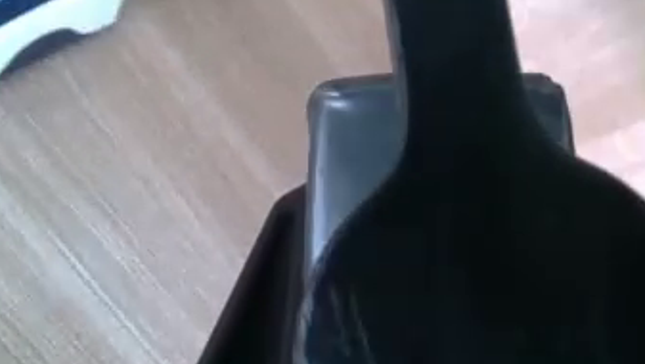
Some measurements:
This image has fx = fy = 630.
Prompt: whether the spot at column 0, row 217 is farther from the viewer than the spot at column 203, row 152
Response: no

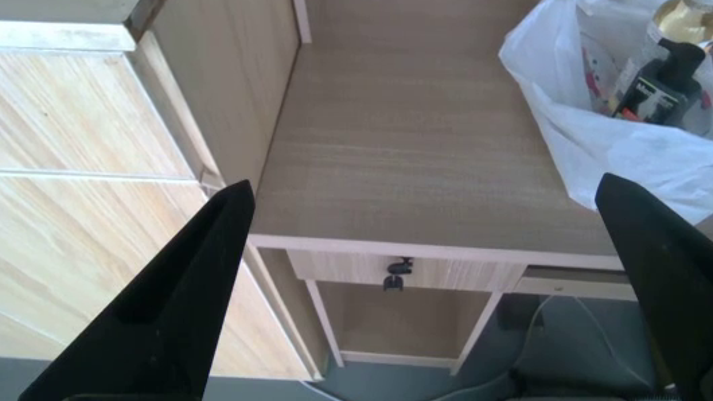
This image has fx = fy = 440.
Prompt: whether the spot at column 6, row 228 is farther from the viewer than the spot at column 342, row 393
Response: no

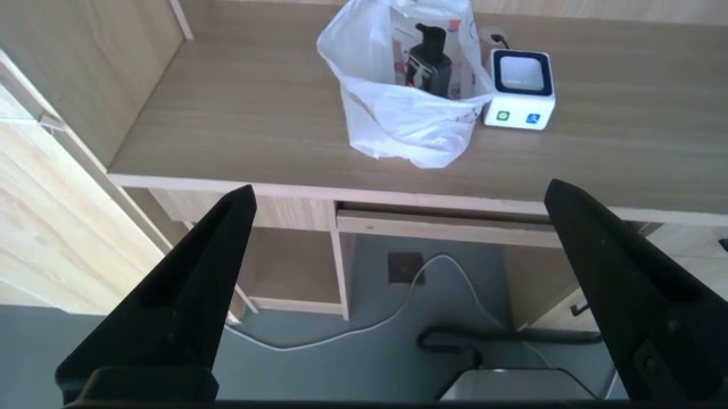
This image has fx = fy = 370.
Prompt: whether the spot at column 297, row 114 is farther from the viewer than the spot at column 537, row 318
Response: no

